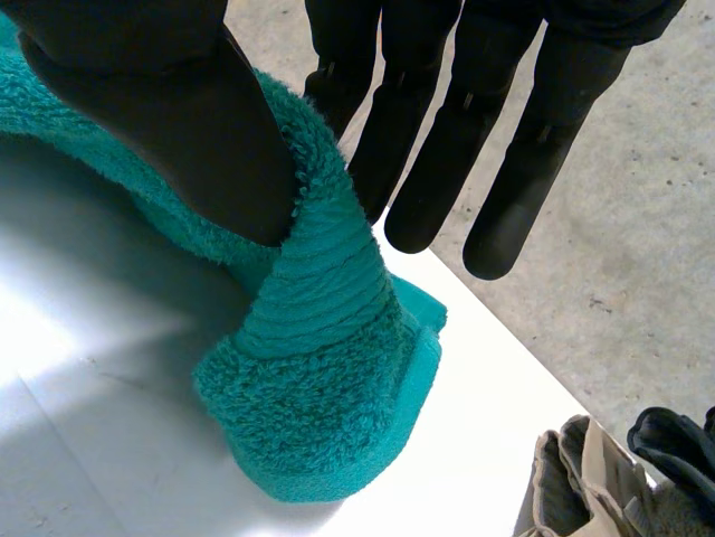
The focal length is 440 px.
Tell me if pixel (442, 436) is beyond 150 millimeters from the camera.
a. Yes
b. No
a
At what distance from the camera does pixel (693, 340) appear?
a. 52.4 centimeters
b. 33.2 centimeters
a
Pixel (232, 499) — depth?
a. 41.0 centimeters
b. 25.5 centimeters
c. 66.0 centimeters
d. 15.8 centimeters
d
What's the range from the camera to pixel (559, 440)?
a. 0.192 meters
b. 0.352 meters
b
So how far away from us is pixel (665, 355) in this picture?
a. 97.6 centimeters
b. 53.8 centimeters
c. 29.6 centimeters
b
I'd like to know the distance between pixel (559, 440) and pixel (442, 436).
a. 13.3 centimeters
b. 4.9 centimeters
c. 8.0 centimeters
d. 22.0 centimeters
a
